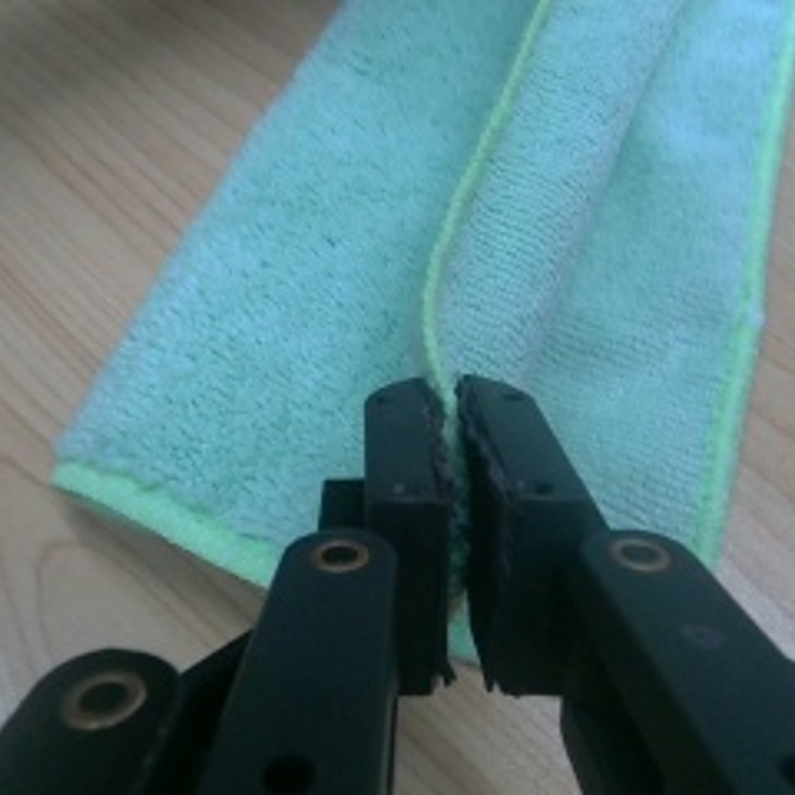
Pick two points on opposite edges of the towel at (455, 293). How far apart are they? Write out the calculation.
Physical size ≈ 13.9 cm
Edge pixels: (150, 293), (760, 293)
Size in pixels = 760 - 150 = 610 px
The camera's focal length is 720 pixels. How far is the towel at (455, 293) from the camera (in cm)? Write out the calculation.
Depth = focal length * physical size / size in pixels = 720 * 13.9 / 610 = 16.4 cm
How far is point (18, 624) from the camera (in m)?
0.142
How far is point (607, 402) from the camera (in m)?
0.145
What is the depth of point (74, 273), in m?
0.181
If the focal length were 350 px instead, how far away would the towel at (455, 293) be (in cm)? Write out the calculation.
Depth = focal length * physical size / size in pixels = 350 * 13.9 / 610 = 8.0 cm
